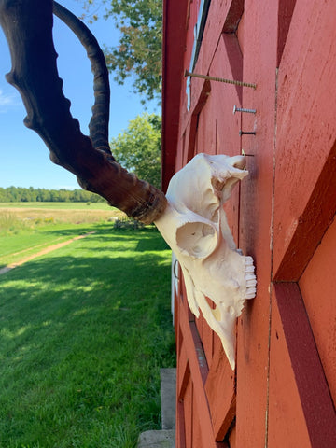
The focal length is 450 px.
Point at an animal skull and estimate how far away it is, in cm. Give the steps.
Position in the image: (209, 242)
Edge pixels: (196, 156), (231, 367)
Span in the image = √((231 - 196)² + (367 - 156)²) = 214 px
True span ≈ 25.2 cm
Depth = focal length × true span / span in the image = 450 × 25.2 / 214 = 53.0 cm
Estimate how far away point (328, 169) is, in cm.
36.2
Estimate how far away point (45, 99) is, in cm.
37.3
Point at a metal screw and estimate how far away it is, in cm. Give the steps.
Position in the image: (220, 79)
Edge pixels: (185, 73), (256, 86)
Span in the image = √((256 - 185)² + (86 - 73)²) = 72 px
True span ≈ 8.4 cm
Depth = focal length × true span / span in the image = 450 × 8.4 / 72 = 52.5 cm
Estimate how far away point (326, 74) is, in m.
0.35
